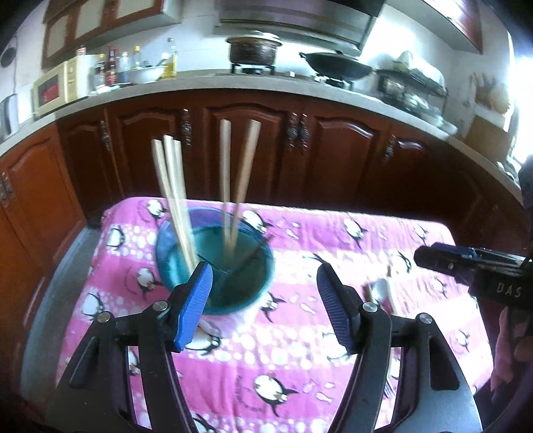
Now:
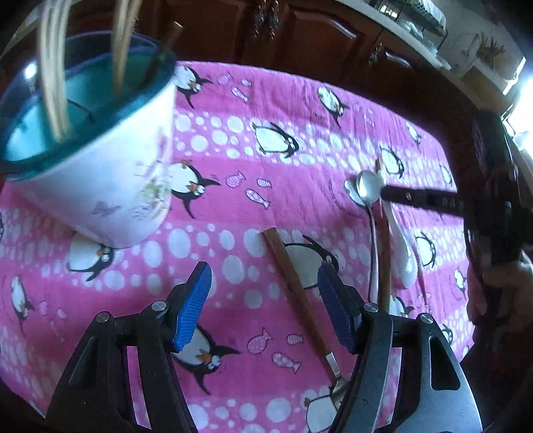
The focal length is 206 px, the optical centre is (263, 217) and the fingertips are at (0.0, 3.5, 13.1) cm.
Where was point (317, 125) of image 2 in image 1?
[344, 250]
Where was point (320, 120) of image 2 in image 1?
[346, 246]
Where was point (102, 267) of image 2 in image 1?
[212, 348]
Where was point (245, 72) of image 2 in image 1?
[294, 215]
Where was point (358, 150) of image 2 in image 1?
[374, 263]
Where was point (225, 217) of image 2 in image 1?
[290, 321]
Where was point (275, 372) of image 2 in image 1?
[317, 403]
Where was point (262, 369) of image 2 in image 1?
[310, 402]
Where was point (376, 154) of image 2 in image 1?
[388, 261]
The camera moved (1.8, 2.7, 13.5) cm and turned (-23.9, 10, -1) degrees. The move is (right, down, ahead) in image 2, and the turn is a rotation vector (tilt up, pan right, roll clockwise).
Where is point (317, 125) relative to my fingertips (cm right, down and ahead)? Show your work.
Same point in image 1: (344, 250)
Lens distortion: too large to triangulate
Estimated depth: about 24.5 cm
Right of the camera: about 7.1 cm
Down from the camera: about -12.2 cm
From the fingertips = (right, down, depth) - fingertips = (7.1, -12.2, 24.5) - (0.0, 3.5, 13.1) = (7.1, -15.7, 11.4) cm
Is that point where the fingertips would close? no
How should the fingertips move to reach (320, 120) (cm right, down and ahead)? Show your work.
Same point in image 1: (346, 246)
Lens distortion: too large to triangulate
Estimated depth: about 24.3 cm
Right of the camera: about 7.5 cm
Down from the camera: about -12.9 cm
From the fingertips = (right, down, depth) - fingertips = (7.5, -12.9, 24.3) - (0.0, 3.5, 13.1) = (7.5, -16.4, 11.2) cm
Is that point where the fingertips would close? no
